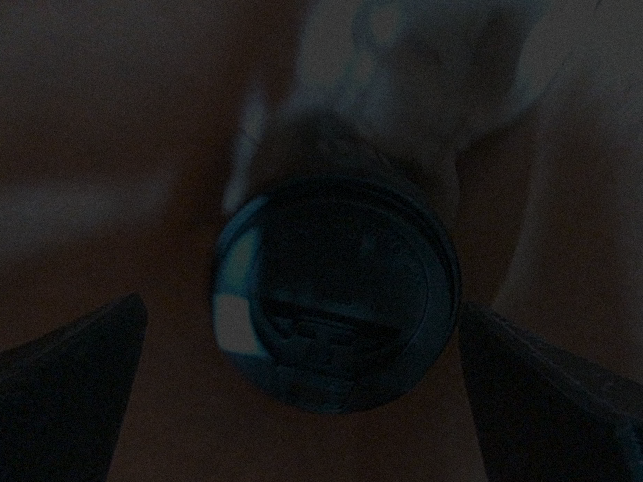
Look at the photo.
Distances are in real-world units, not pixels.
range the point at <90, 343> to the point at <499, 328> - 3.5 inches.
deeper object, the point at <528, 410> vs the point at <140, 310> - The point at <140, 310>.
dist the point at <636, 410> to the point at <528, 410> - 1.0 inches.
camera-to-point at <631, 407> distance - 3.0 inches.
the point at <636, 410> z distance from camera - 3.0 inches.
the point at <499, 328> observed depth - 4.7 inches.
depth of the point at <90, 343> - 4.5 inches.
